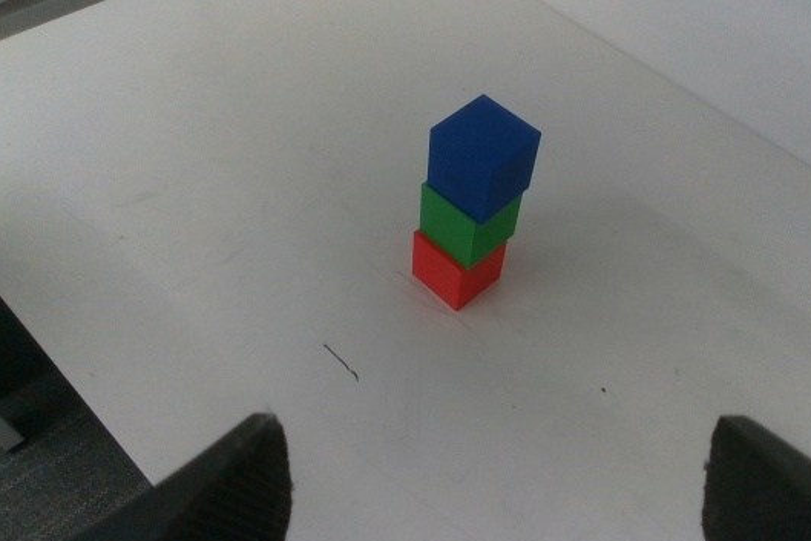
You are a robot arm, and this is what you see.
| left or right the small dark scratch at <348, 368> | left |
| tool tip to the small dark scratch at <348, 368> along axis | 0.330 meters |
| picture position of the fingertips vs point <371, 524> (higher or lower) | higher |
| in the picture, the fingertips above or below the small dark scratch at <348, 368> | below |
